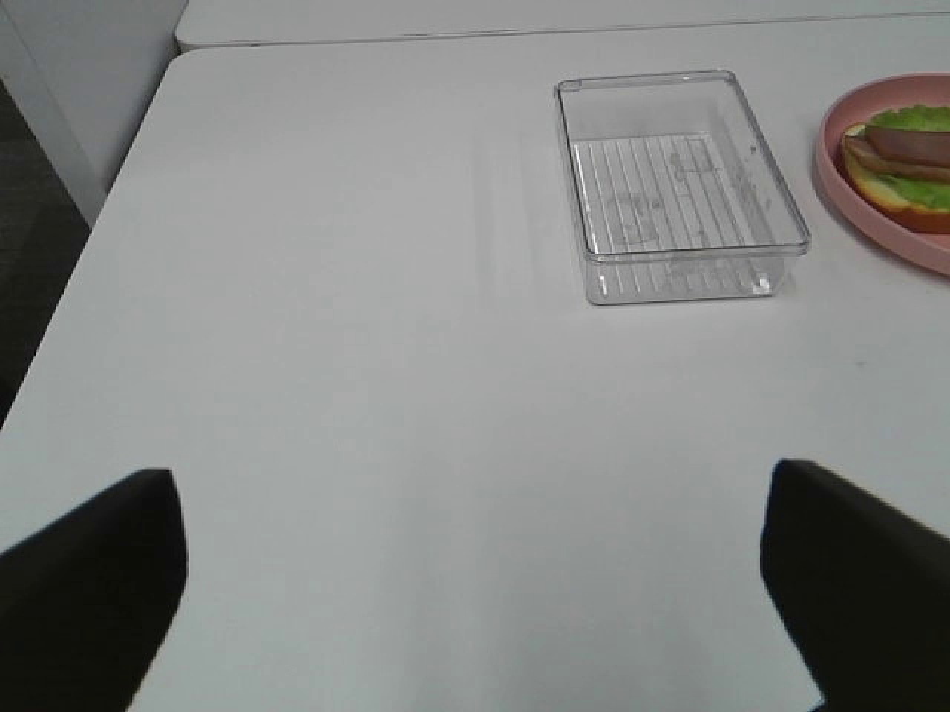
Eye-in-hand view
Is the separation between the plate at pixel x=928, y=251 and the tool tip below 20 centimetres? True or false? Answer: false
